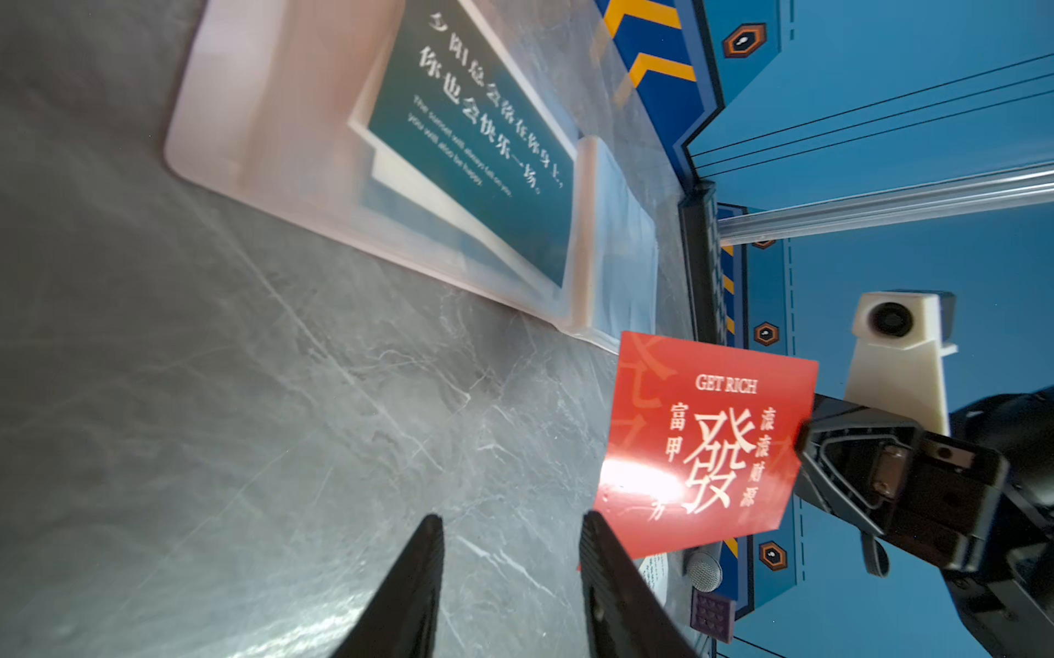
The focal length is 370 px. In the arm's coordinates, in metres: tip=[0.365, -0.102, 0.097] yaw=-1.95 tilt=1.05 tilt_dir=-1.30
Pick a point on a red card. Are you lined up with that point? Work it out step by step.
Red card: at (711, 409)
Spot straight below the gripper: (345, 474)
Offset right in the image ~ 0.111 m
Offset up in the image ~ 0.019 m
Image right, in the arm's axes = (cos(yaw), sin(yaw)) = (cos(-1.95), sin(-1.95)) = (-0.370, -0.929)
Image up, in the arm's axes = (-sin(yaw), cos(yaw)) = (0.929, -0.370)
Move = offset right * image right + offset up * image up = 0.111 * (-0.370, -0.929) + 0.019 * (0.929, -0.370) = (-0.023, -0.110) m
Goal = tip + move = (0.365, -0.102) + (-0.023, -0.110) = (0.342, -0.212) m
Length of the move = sqrt((-0.023)**2 + (-0.110)**2) = 0.112 m
Lined up (within 0.02 m)? 0.112 >= 0.02, so no
